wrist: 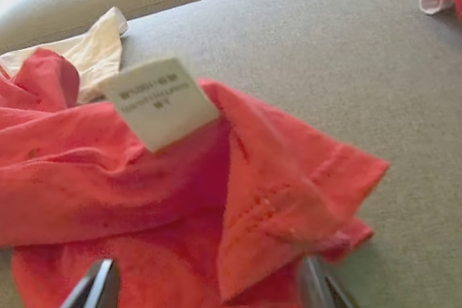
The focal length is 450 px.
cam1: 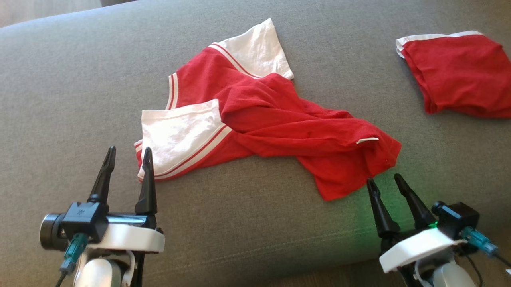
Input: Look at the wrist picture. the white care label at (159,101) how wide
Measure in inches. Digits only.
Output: 1.0
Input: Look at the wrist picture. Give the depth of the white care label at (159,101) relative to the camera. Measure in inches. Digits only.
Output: 5.5
